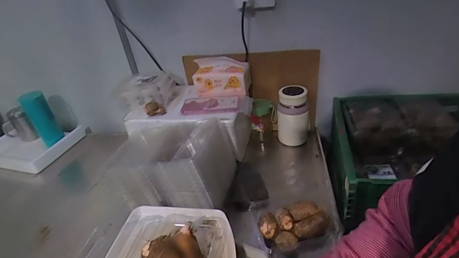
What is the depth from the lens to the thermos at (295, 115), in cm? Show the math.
Edge pixels: (292, 84), (294, 146)
Real size across the line of sight: about 19.4 cm
Size in the image = sqrt((294 - 292)^2 + (146 - 84)^2) = 62 px
Focal length: about 290 px
Distance from the camera = focal length * real size / size in the image = 290 * 19.4 / 62 = 90.7 cm
